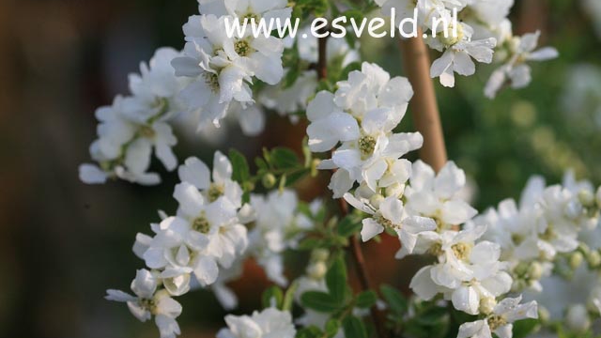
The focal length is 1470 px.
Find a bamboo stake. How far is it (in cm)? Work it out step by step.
Location: (424, 101)
Opposite edges: (411, 38), (438, 171)
Apparent span = sqrt((438 - 411)^2 + (171 - 38)^2) = 136 px
Real span ≈ 5.8 cm
Distance = focal length * real span / apparent span = 1470 * 5.8 / 136 = 62.7 cm
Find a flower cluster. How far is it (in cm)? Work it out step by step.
Location: (210, 242)
Opposite edges: (126, 303), (286, 189)
Apparent span = sqrt((286 - 126)^2 + (303 - 189)^2) = 196 px
Real span ≈ 7.6 cm
Distance = focal length * real span / apparent span = 1470 * 7.6 / 196 = 57.0 cm
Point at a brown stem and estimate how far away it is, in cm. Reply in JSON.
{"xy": [344, 205], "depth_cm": 61.8}
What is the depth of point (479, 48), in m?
0.55
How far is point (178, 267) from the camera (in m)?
0.56
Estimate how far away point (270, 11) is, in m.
0.55
